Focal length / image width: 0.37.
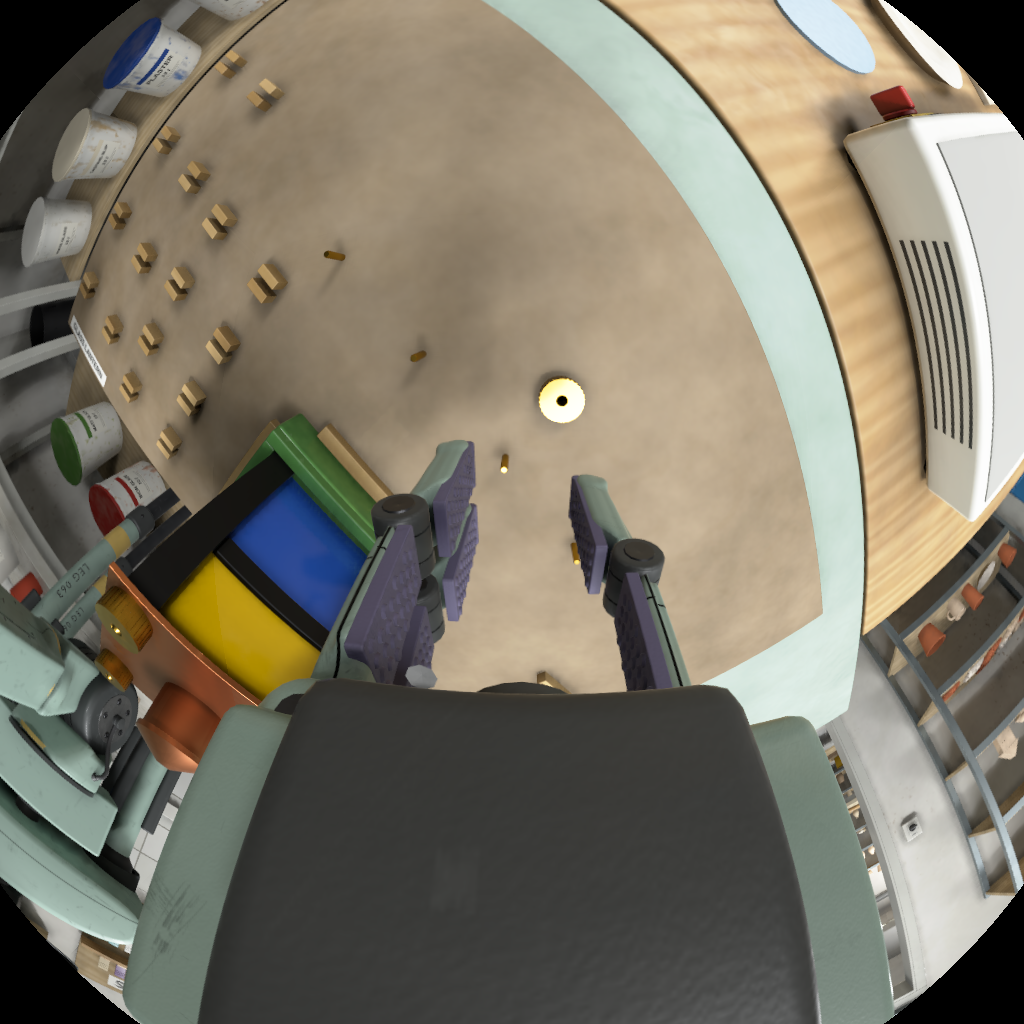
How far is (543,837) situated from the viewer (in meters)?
0.014

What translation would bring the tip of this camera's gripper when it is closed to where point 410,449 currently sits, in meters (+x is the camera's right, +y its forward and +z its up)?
(-0.068, 0.099, 0.041)

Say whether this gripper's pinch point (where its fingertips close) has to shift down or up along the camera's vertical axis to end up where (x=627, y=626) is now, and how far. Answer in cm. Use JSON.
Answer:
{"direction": "down", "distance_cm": 2.4}

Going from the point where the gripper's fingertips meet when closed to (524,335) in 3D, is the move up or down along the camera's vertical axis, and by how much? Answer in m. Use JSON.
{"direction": "up", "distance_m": 0.100}

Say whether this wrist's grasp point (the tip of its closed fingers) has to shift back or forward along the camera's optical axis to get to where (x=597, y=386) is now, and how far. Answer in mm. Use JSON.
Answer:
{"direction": "forward", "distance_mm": 77}

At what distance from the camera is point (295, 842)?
0.012 m

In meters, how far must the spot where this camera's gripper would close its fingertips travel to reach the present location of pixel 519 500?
0.116

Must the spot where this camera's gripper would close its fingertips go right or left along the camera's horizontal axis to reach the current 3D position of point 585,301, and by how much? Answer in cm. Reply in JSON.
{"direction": "right", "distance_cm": 3.7}

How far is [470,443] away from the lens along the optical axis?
135 millimetres

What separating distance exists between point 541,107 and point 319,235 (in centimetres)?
14.8

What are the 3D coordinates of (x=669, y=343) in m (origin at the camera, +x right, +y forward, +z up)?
(0.091, 0.194, 0.098)

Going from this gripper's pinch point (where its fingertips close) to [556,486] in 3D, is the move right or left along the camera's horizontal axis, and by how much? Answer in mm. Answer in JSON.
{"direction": "right", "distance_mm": 25}

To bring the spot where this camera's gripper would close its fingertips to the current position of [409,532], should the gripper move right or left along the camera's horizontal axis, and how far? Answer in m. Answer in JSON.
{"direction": "left", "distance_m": 0.027}

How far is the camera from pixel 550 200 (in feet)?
0.513

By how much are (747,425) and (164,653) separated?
338mm

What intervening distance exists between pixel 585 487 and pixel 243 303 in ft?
0.798

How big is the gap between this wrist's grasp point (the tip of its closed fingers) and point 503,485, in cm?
11.2

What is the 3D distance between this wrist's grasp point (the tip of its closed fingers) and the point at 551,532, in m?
0.129

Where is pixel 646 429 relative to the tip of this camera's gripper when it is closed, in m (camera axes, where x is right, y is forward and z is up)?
(0.079, 0.088, 0.053)

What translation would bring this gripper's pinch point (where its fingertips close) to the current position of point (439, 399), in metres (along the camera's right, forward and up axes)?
(-0.047, 0.083, 0.069)
